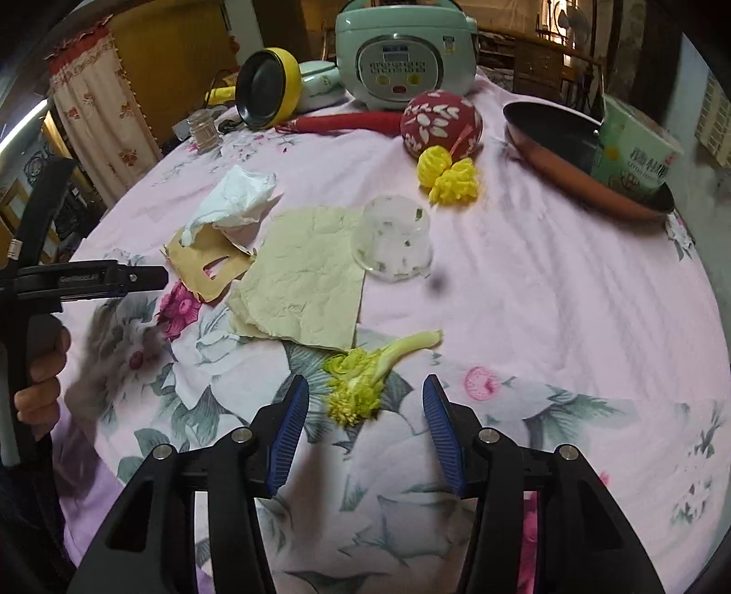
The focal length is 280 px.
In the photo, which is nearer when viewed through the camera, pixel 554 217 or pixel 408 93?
pixel 554 217

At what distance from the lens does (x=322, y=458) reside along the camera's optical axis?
128 millimetres

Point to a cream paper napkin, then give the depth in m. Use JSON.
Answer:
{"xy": [306, 283], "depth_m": 0.176}

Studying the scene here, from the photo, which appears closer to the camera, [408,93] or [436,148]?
[436,148]

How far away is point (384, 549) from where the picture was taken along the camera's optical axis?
9.9cm

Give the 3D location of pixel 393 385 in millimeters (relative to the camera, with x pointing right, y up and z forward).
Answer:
(14, -39, 145)

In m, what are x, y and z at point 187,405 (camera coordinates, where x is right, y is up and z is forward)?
(-0.116, -0.061, 0.147)

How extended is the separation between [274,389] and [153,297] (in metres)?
0.162

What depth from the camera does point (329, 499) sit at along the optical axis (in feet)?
0.380

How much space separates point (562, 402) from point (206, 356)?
0.719 feet

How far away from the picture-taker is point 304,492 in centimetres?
11.8

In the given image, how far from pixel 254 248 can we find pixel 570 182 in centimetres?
29.8

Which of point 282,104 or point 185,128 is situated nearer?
point 282,104

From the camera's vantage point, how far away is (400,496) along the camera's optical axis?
114 millimetres

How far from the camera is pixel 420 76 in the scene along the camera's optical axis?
0.868 feet

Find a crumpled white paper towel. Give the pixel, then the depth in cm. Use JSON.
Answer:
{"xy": [238, 196], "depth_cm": 20.2}

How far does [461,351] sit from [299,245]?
129 mm

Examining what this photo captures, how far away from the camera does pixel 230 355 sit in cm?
16.2

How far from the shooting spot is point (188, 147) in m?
0.412

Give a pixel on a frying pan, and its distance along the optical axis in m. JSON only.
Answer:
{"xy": [575, 160], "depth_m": 0.259}

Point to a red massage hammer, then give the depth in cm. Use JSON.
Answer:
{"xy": [441, 121], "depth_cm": 20.4}

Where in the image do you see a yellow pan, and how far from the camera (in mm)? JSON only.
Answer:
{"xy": [270, 92], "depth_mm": 338}

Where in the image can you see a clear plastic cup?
(394, 241)
